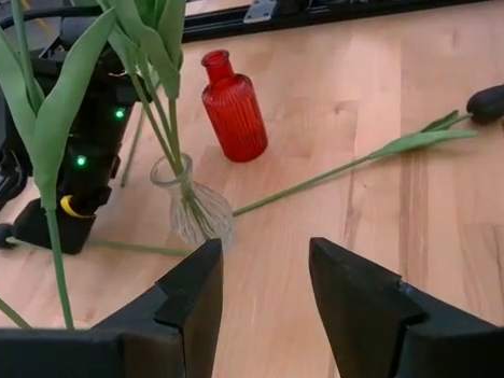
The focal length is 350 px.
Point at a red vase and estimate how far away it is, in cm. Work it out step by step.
Location: (229, 98)
Opposite edges: (213, 51), (250, 160)
Span in pixels = √((250 - 213)² + (160 - 51)²) = 115 px
True span ≈ 13.2 cm
Distance from the camera = focal length · true span / span in pixels = 350 · 13.2 / 115 = 40.2 cm
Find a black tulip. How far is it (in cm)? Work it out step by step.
Location: (492, 101)
Opposite edges: (487, 89), (501, 117)
Span in pixels = √((501 - 487)² + (117 - 89)²) = 31 px
True span ≈ 3.2 cm
Distance from the camera = focal length · true span / span in pixels = 350 · 3.2 / 31 = 36.1 cm
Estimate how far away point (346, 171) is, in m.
0.379
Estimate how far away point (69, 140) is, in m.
0.328
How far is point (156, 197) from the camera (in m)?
0.440
